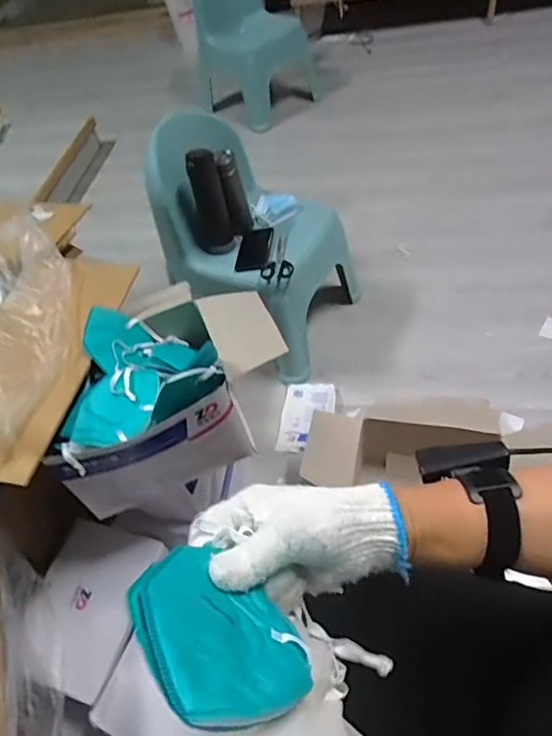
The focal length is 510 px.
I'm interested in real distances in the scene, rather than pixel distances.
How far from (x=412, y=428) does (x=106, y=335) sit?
611 mm

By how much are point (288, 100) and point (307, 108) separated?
0.339ft

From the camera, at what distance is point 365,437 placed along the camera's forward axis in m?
1.075

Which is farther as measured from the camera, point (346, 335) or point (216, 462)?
point (346, 335)

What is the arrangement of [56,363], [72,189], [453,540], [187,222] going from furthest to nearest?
[72,189]
[187,222]
[56,363]
[453,540]

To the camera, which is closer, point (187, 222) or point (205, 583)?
point (205, 583)

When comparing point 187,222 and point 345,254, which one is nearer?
point 187,222

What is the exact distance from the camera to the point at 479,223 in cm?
172.1

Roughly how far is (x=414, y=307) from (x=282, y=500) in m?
1.214

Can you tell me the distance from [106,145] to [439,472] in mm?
2438

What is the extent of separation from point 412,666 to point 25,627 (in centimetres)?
69.8

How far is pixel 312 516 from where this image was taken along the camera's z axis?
34.1cm

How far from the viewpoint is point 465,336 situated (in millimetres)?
1376

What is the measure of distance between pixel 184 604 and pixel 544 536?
0.239 metres

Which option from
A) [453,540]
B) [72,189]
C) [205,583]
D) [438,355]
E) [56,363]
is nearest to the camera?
[205,583]

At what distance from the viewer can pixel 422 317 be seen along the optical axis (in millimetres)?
1447

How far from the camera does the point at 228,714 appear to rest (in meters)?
0.222

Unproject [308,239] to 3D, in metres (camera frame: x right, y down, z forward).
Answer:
(0.084, -0.336, 1.332)

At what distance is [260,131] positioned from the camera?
2201 mm

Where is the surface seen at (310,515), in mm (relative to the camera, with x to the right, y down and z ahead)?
(23, 99, 342)

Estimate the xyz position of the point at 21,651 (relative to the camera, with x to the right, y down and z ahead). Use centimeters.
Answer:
(-40.7, 45.4, 81.9)

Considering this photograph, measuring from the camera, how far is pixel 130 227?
2.125 metres

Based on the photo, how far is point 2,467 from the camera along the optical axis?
65.6 cm
